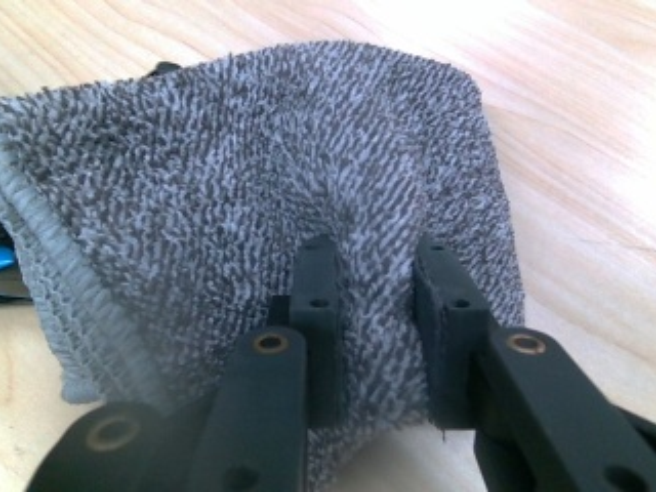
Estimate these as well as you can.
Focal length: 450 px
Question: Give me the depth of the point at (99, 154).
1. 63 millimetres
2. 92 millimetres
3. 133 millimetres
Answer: 2

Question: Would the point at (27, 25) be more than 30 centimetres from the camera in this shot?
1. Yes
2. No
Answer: 2

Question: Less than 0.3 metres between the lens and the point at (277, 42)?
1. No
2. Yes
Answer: 2

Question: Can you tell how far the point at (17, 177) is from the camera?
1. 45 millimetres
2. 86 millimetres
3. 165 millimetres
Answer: 2

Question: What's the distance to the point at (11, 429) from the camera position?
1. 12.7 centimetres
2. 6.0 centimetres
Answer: 1

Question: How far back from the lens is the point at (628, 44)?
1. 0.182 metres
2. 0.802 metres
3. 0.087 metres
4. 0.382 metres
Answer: 1

